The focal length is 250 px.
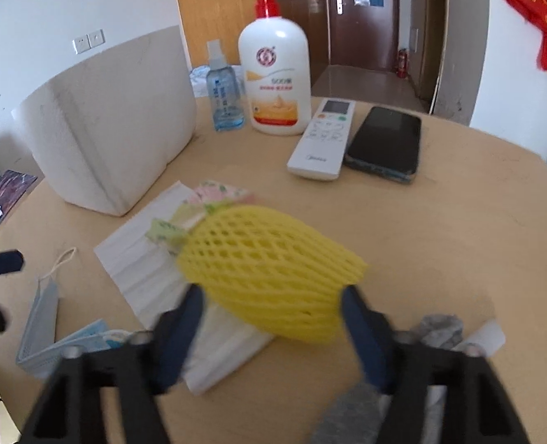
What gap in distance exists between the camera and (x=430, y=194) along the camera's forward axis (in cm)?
21.0

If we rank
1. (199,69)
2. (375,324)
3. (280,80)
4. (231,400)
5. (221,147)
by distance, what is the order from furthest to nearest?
(199,69) → (221,147) → (280,80) → (231,400) → (375,324)

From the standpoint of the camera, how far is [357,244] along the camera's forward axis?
0.597ft

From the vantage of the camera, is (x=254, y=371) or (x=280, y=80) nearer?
(x=254, y=371)

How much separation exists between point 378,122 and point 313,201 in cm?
16.4

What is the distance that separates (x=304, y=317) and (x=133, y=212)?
0.205 meters

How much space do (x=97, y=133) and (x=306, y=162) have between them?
19.4 centimetres

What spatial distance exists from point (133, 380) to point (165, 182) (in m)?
0.241

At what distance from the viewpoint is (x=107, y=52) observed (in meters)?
0.148

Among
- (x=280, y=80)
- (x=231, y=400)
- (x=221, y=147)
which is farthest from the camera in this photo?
(x=221, y=147)

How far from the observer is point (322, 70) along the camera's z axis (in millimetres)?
2812

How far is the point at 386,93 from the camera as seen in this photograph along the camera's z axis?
2.332 m

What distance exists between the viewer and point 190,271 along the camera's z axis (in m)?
0.137

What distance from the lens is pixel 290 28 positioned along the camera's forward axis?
20.2cm

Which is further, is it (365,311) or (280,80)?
(280,80)

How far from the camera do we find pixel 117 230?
21.4 cm

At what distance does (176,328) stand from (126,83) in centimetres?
22.7

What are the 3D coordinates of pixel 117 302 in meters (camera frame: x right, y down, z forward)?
(-0.122, 0.063, 0.163)

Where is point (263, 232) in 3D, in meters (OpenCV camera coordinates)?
(-0.005, 0.005, 0.131)

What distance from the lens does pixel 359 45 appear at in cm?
286.1

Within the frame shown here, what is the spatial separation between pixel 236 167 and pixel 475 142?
13.75 inches

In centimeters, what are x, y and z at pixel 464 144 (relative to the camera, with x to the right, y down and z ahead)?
(27.0, -11.0, 27.0)
